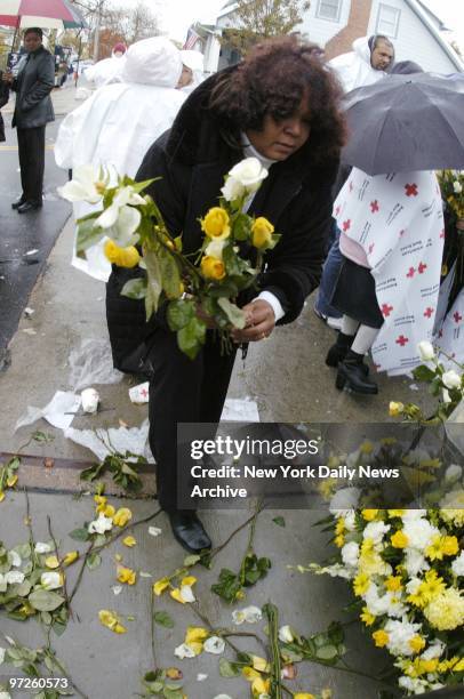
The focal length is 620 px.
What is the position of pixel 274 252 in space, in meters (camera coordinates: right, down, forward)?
(0.16, -0.36, 2.29)

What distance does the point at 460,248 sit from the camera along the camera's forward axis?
149 inches

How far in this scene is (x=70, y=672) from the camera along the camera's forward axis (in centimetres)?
194

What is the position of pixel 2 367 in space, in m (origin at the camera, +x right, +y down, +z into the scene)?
(-1.27, 0.10, 3.42)

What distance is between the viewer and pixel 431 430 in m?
2.15

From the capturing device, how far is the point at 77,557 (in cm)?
230

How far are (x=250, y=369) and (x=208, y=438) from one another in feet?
4.00

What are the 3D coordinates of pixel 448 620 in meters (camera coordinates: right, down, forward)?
(0.62, 0.77, 1.76)

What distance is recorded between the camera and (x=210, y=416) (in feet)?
8.46

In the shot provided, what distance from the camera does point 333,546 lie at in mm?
2514

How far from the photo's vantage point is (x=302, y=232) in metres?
2.23

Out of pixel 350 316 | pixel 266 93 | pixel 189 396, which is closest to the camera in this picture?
pixel 266 93

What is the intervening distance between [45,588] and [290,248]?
1.49 m

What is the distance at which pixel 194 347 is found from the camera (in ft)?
5.24

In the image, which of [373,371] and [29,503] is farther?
[373,371]

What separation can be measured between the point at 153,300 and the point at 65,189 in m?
0.32

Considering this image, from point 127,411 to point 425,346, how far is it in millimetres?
1571

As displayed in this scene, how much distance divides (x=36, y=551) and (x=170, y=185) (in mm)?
1424

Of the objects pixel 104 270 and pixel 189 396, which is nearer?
pixel 189 396

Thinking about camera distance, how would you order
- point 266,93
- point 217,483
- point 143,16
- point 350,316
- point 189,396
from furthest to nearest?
point 143,16
point 350,316
point 217,483
point 189,396
point 266,93

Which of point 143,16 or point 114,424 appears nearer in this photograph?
point 114,424

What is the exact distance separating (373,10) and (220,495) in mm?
27678

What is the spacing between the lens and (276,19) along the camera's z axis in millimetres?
22906
